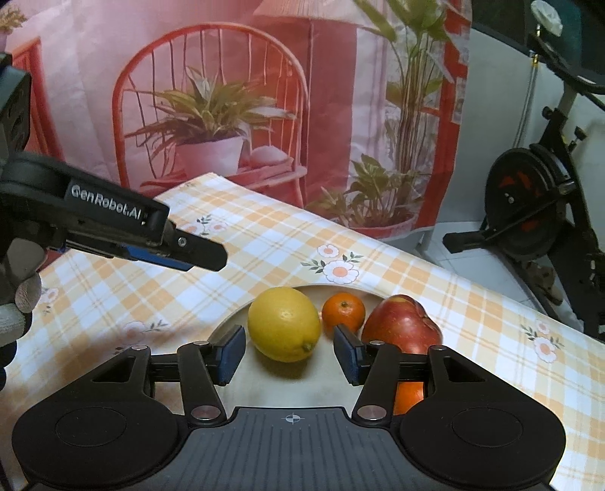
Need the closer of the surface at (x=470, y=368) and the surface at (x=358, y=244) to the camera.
the surface at (x=470, y=368)

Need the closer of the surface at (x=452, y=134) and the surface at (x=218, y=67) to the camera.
the surface at (x=218, y=67)

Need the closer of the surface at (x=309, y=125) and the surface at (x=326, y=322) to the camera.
the surface at (x=326, y=322)

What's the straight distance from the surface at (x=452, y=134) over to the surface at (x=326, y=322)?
0.763 m

